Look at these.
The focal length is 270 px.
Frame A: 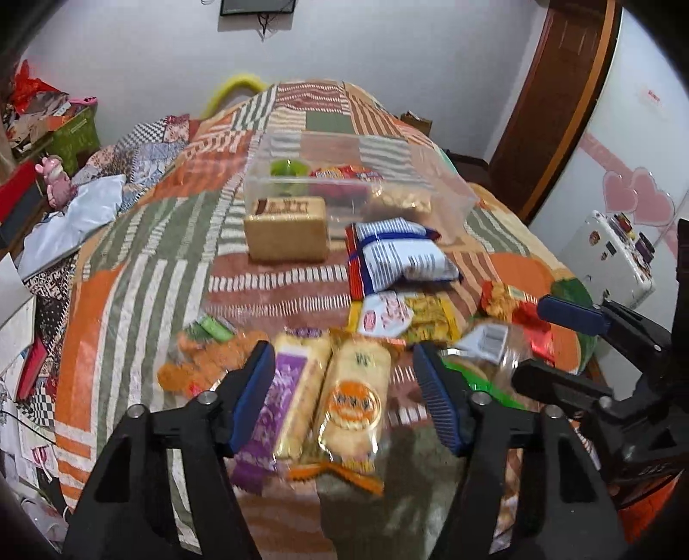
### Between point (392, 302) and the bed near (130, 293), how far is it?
0.245 m

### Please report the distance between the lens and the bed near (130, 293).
0.192 m

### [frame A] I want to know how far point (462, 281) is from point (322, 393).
0.190 m

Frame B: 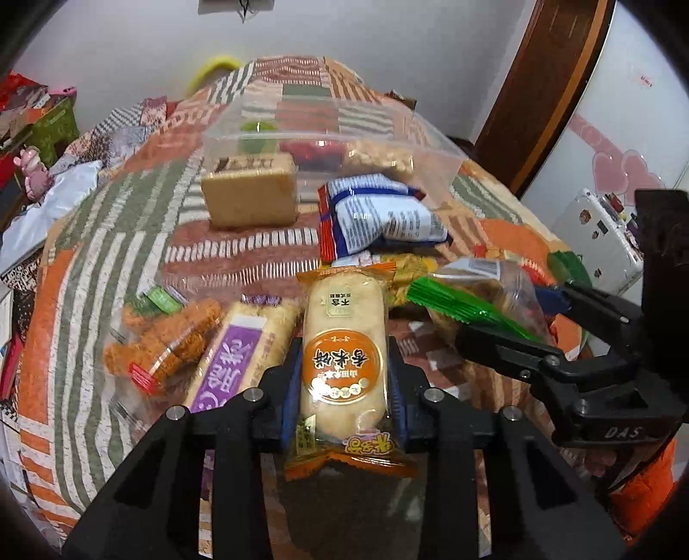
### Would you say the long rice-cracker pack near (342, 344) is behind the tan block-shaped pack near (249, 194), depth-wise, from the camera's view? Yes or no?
No

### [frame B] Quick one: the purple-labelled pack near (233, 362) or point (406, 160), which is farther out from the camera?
Point (406, 160)

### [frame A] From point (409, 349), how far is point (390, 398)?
0.045 m

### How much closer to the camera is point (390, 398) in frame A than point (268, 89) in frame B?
0.296 m

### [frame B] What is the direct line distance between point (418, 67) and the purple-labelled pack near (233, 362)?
2.071 m

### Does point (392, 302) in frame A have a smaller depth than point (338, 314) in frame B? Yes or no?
No

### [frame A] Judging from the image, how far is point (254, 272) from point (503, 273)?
0.286 m

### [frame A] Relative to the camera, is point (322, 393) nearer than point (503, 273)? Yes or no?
Yes

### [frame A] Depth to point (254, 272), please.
0.245 m

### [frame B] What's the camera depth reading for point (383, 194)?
0.205 m

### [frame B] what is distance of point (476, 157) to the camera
2.044 m

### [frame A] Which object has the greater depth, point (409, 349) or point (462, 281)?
Point (462, 281)

